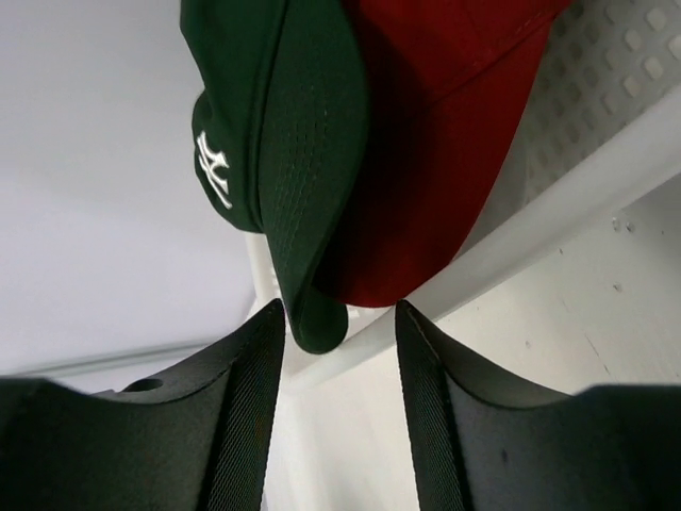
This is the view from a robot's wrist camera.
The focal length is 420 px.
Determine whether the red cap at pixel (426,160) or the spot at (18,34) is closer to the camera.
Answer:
Looks like the red cap at pixel (426,160).
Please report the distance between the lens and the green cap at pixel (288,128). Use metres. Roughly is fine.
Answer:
About 0.15 metres.
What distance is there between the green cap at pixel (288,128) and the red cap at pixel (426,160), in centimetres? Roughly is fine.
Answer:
Approximately 6 centimetres.
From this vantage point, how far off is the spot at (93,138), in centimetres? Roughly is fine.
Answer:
Around 36 centimetres.
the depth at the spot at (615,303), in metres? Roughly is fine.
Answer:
0.19 metres, roughly.
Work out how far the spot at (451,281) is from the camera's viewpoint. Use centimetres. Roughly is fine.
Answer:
I'd estimate 17 centimetres.
